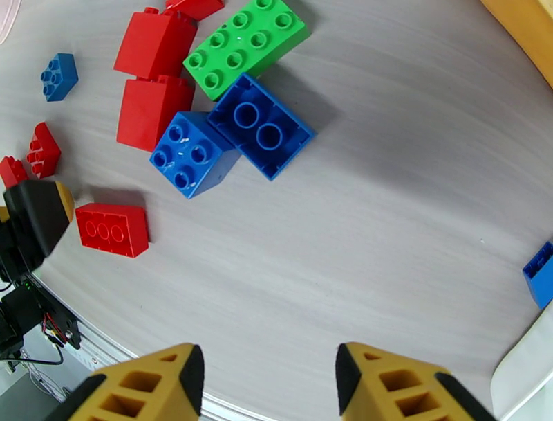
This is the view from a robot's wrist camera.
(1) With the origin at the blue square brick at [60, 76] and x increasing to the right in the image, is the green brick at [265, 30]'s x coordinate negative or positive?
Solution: positive
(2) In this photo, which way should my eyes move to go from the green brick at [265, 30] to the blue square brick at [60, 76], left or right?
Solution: left
